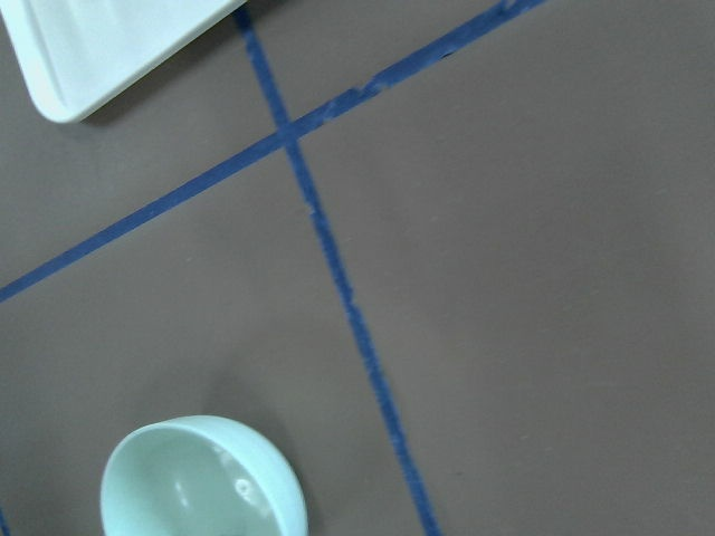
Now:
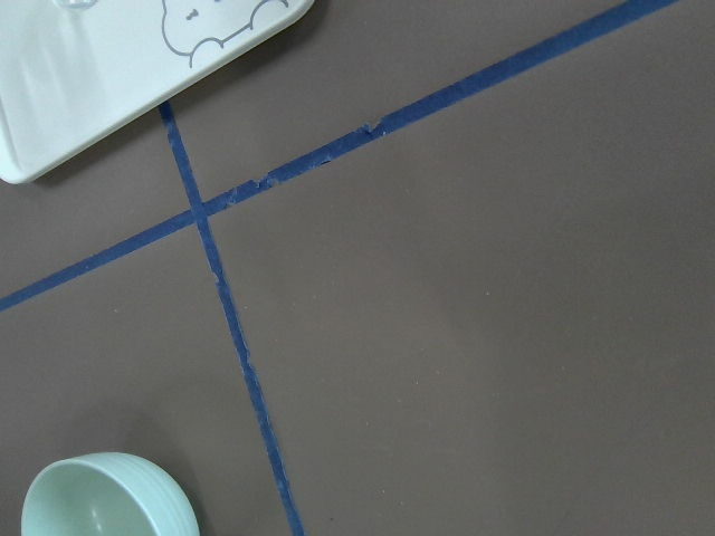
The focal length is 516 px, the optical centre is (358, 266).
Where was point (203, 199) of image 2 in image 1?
[292, 117]
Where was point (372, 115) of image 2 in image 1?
out of view
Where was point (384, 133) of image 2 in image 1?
[526, 9]
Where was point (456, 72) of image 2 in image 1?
out of view
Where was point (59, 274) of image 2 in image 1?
[120, 223]
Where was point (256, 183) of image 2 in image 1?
[358, 91]
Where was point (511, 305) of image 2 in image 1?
[694, 204]
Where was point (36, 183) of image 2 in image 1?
[86, 122]
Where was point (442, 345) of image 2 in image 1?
[603, 261]
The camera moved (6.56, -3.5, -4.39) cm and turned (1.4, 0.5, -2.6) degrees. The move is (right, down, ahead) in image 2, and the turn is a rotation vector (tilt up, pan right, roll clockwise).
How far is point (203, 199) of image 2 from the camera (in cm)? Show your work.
Match in image 1: (292, 117)
Lens distortion: small
Corrected for the turn = (292, 117) rotated by (-1.4, -0.5, 2.6) degrees = (294, 127)
Shift in x = 294 - 203 = 91 px
Pixels from centre = 294 - 358 = -64 px
Depth = (focal length · move right - pixels from centre · move ahead) / shift = (516 · 6.56 - (-64) · (-4.39)) / 91 = (3384.96 - 280.96) / 91 = 3104 / 91 = 34.1 cm
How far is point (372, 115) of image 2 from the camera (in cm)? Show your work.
Match in image 1: out of view, so can't triangulate
Estimated depth ≈ 29.0 cm
